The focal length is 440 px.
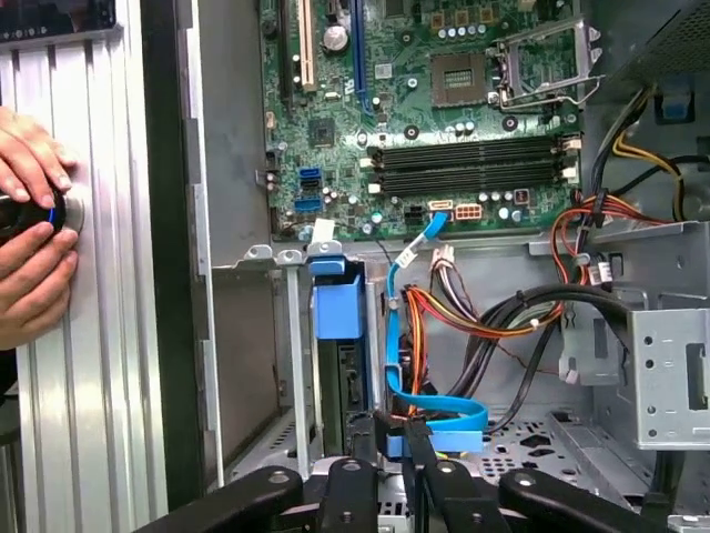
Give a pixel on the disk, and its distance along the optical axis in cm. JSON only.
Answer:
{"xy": [335, 311], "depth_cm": 21.4}

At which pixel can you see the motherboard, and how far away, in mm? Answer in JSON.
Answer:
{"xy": [444, 146], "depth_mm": 338}

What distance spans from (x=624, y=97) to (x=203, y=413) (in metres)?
0.36

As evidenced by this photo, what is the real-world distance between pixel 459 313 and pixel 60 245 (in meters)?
0.35

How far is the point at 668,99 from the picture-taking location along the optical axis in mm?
324

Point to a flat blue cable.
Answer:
[393, 338]

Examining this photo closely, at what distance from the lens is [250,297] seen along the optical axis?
12.82 inches

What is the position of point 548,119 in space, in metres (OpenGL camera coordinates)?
(0.147, 0.115, -0.329)

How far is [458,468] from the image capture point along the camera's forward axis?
0.379 ft

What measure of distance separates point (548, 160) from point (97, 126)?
1.310 ft

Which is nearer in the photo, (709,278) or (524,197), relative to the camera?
(709,278)

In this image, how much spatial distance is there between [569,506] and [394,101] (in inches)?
12.40

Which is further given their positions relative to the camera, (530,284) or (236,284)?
(530,284)

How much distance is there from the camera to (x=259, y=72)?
0.36m

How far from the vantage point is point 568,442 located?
28.6 cm

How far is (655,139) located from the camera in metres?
0.33

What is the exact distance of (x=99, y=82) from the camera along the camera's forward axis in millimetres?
407

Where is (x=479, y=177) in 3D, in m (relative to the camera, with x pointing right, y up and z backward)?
(0.095, 0.072, -0.334)

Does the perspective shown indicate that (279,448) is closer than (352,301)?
No

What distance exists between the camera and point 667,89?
31.6 cm
